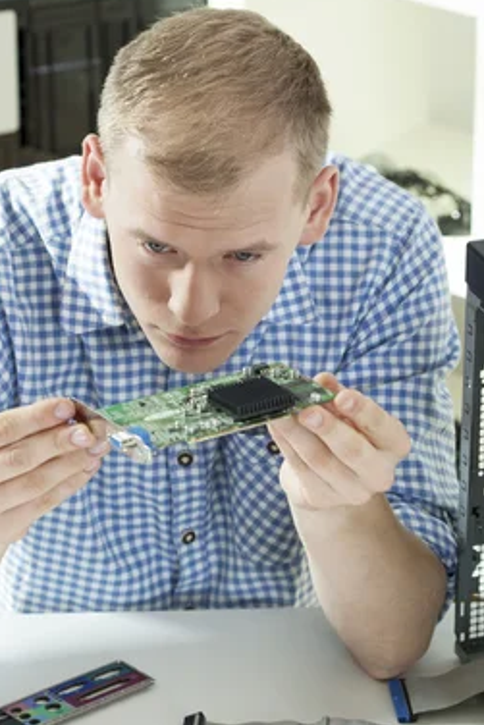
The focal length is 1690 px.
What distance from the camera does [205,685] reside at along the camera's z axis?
4.71 feet

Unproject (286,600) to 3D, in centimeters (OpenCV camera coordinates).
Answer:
(5, 24, 172)

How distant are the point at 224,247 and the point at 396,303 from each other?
32 centimetres

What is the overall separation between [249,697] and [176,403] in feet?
0.97

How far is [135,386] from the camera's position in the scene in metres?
1.65

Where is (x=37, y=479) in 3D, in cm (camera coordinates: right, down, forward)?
(-16, 9, 132)

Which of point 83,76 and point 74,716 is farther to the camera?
point 83,76

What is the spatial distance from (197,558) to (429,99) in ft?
4.56

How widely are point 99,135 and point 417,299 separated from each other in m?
0.37

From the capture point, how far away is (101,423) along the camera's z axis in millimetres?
1294

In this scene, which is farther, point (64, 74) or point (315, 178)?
point (64, 74)

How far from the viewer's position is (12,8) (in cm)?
266

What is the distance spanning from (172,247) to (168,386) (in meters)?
0.25

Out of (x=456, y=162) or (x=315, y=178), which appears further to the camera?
(x=456, y=162)

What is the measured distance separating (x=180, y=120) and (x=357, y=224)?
0.34 m

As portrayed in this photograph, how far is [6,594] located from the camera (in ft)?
5.66

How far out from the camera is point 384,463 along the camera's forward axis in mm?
1349

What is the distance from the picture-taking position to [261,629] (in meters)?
1.53

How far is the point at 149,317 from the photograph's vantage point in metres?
1.48

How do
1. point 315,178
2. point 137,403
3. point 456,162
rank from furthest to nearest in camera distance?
point 456,162 > point 315,178 > point 137,403

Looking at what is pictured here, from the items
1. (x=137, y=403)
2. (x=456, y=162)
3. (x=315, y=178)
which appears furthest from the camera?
(x=456, y=162)

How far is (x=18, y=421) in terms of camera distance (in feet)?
4.21

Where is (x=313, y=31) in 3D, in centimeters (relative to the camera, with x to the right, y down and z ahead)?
(11, -52, 269)
